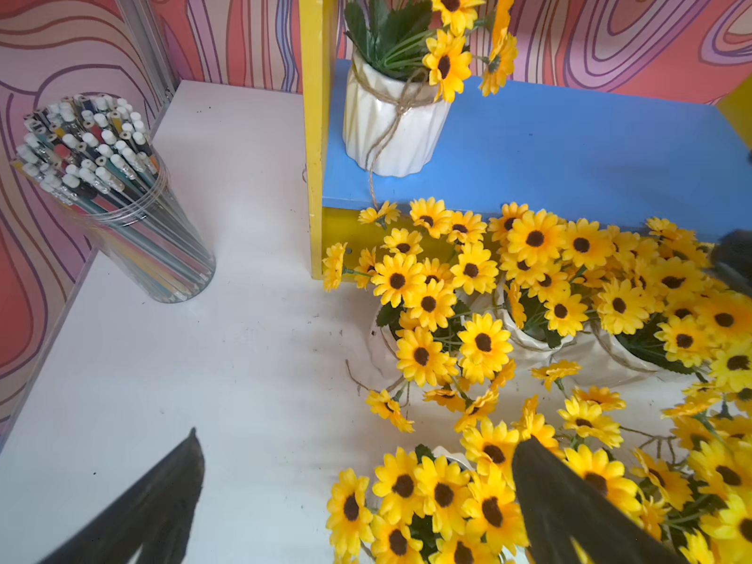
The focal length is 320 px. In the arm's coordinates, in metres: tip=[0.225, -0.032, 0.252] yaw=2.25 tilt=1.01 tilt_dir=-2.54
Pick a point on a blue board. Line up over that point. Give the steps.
Blue board: pixel (615, 159)
Where the gripper would land: (324, 471)
Offset right in the picture: about 0.285 m
Offset up in the picture: about 0.262 m
Picture right, in the arm's axes = (cos(yaw), sin(yaw)) = (cos(2.25), sin(2.25)) = (-0.628, 0.778)
Picture up, in the arm's axes = (-sin(yaw), cos(yaw)) = (-0.778, -0.628)
Move = offset right * picture right + offset up * picture up = 0.285 * (-0.628, 0.778) + 0.262 * (-0.778, -0.628) = (-0.383, 0.057) m
Target = tip + move = (0.225, -0.032) + (-0.383, 0.057) = (-0.158, 0.025) m
Length of the move = sqrt((-0.383)^2 + 0.057^2) = 0.387 m
Lined up before moving (within 0.02 m)? 0.387 >= 0.02, so no
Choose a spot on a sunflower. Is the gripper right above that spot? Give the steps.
Sunflower: pixel (349, 513)
Where the gripper would land: (324, 471)
Offset right in the picture: about 0.011 m
Offset up in the picture: about -0.022 m
Picture right, in the arm's axes = (cos(yaw), sin(yaw)) = (cos(2.25), sin(2.25)) = (-0.628, 0.778)
Picture up, in the arm's axes = (-sin(yaw), cos(yaw)) = (-0.778, -0.628)
Move = offset right * picture right + offset up * picture up = 0.011 * (-0.628, 0.778) + (-0.022) * (-0.778, -0.628) = (0.010, 0.022) m
Target = tip + move = (0.225, -0.032) + (0.010, 0.022) = (0.235, -0.010) m
Length of the move = sqrt(0.010^2 + 0.022^2) = 0.024 m
Lined up (within 0.02 m)? 0.024 >= 0.02, so no
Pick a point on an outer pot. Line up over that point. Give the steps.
Outer pot: pixel (402, 159)
Where the gripper would land: (324, 471)
Offset right in the picture: about 0.050 m
Offset up in the picture: about 0.217 m
Picture right, in the arm's axes = (cos(yaw), sin(yaw)) = (cos(2.25), sin(2.25)) = (-0.628, 0.778)
Picture up, in the arm's axes = (-sin(yaw), cos(yaw)) = (-0.778, -0.628)
Move = offset right * picture right + offset up * picture up = 0.050 * (-0.628, 0.778) + 0.217 * (-0.778, -0.628) = (-0.200, -0.097) m
Target = tip + move = (0.225, -0.032) + (-0.200, -0.097) = (0.025, -0.129) m
Length of the move = sqrt((-0.200)^2 + (-0.097)^2) = 0.222 m
Lined up before moving (within 0.02 m)? 0.222 >= 0.02, so no
